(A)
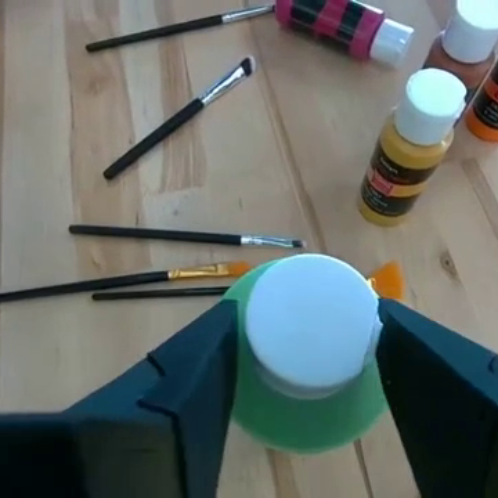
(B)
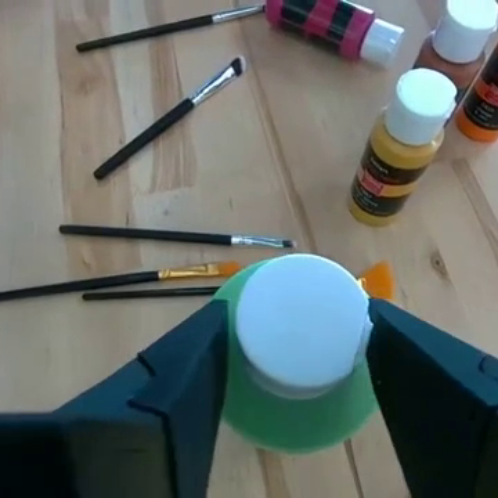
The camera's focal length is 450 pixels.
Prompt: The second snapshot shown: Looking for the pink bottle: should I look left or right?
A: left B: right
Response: B

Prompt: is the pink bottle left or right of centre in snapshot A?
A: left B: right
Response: B

